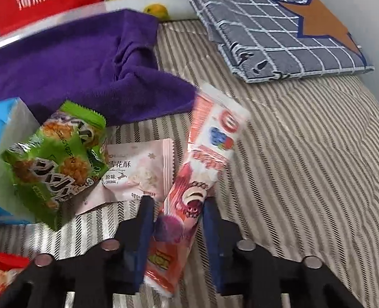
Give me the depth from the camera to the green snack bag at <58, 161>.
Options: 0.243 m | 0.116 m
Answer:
0.116 m
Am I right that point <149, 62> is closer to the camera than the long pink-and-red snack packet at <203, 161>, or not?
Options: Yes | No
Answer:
No
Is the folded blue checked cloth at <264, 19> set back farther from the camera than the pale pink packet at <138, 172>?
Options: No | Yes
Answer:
Yes
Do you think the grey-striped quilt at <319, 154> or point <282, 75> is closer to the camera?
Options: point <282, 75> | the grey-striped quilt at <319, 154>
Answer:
the grey-striped quilt at <319, 154>
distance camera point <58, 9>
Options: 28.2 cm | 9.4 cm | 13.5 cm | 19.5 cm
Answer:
28.2 cm
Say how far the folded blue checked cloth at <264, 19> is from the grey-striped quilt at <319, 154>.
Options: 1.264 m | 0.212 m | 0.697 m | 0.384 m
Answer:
0.212 m
